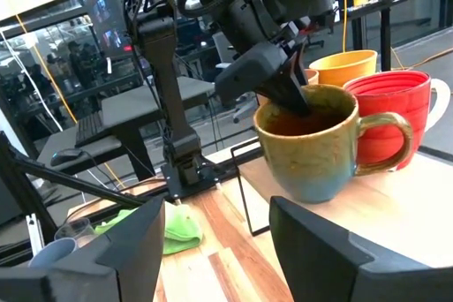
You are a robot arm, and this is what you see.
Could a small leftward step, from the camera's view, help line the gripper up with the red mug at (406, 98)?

No

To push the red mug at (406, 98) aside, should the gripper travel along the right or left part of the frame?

Right

